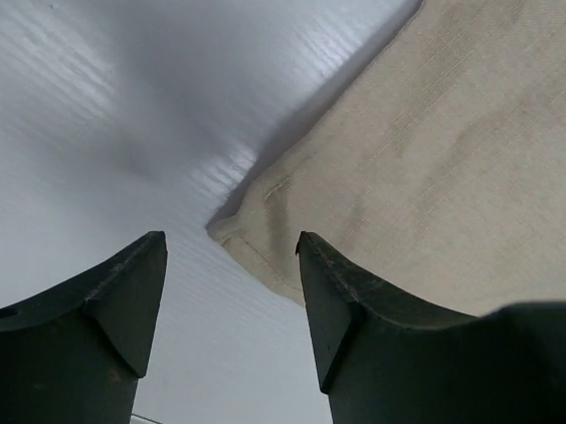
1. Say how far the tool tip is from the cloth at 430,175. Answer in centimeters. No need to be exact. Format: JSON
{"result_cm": 10}
